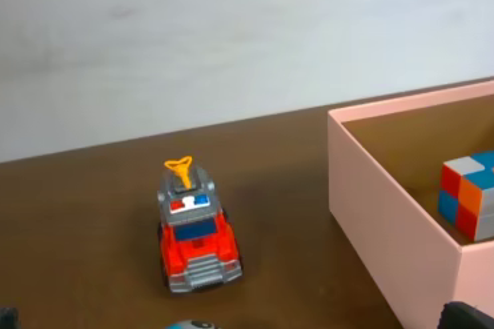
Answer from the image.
- Moving sideways, through which edge could the cube at (488, 195) leave the frame only after the longer trip: left or right?
A: right
B: left
- B
- Moving from the toy truck to the cube at (488, 195), does the horizontal pixel coordinate increase?
A: yes
B: no
- A
- Suppose the picture is drawn on a screen starting at its bottom row. Which shows up first, the cube at (488, 195) or the toy truck?
A: the toy truck
B: the cube
- A
